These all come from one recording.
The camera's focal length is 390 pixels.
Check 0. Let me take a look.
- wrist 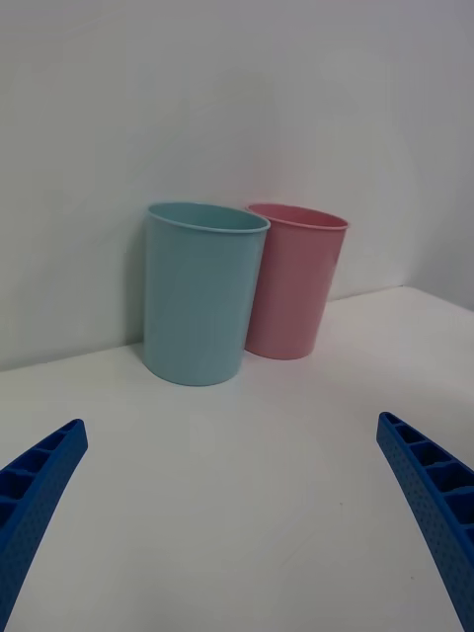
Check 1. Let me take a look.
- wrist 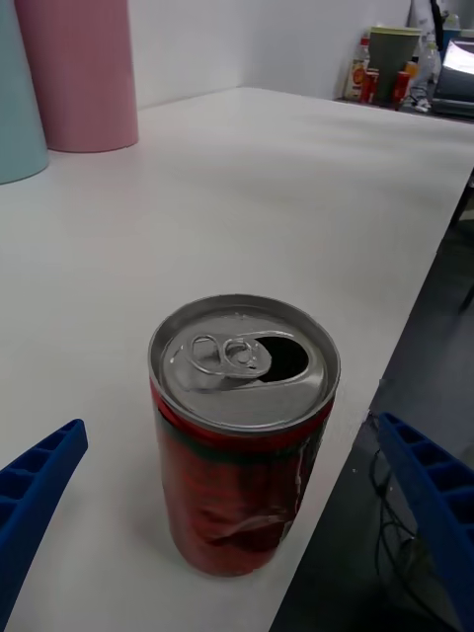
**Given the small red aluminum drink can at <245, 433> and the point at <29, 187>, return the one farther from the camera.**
the point at <29, 187>

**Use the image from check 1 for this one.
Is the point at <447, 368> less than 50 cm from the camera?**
nope

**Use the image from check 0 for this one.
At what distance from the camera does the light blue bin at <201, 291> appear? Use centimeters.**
48.7 cm

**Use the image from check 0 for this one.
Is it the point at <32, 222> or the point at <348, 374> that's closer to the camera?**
the point at <32, 222>

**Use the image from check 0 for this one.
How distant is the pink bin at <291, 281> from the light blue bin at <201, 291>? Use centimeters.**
16.3 cm

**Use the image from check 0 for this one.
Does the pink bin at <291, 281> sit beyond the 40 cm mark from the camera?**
yep

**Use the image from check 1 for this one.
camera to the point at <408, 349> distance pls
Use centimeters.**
138.6 cm

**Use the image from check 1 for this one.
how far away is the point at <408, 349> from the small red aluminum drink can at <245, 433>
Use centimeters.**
143.7 cm

